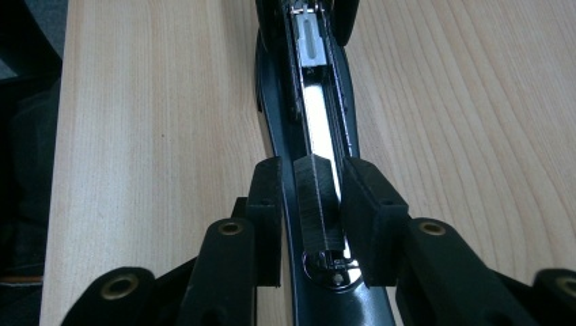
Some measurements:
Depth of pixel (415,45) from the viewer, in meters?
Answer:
0.186 meters
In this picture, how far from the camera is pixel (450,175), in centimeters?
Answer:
15.9 centimeters
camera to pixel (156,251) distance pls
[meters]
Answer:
0.144 meters
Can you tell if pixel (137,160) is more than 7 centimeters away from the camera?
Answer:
Yep
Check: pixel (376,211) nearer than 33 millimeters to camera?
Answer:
Nope
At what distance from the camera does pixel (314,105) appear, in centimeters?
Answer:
13.2 centimeters
